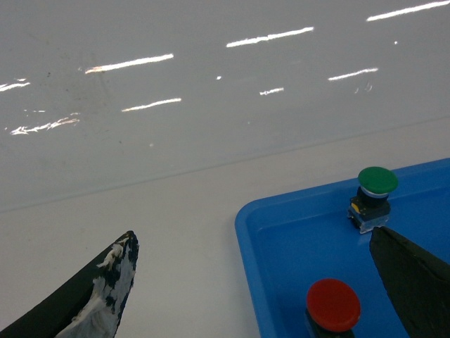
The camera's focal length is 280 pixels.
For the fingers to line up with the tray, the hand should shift 7 cm to the right.
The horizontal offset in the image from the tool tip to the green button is 15 cm to the right.
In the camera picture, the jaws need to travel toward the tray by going down.
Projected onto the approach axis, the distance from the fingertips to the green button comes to 17 cm.
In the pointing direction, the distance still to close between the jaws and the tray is 18 cm.
